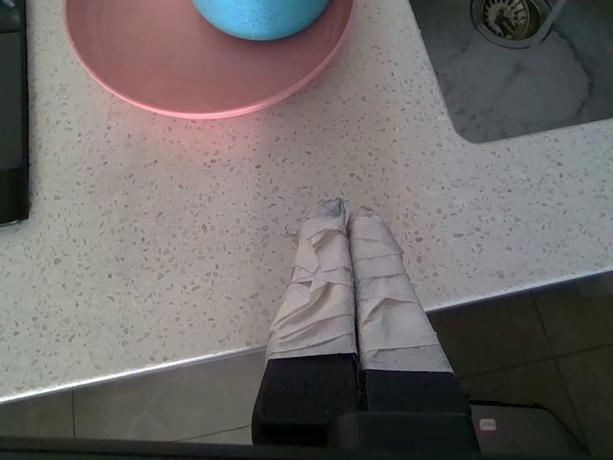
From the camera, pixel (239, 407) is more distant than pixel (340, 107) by 81 centimeters.
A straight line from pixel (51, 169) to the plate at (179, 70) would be 11 centimeters long.
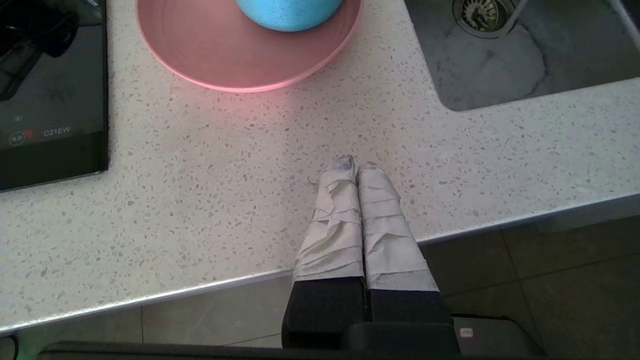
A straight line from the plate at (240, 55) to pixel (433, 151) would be 20 centimeters long.
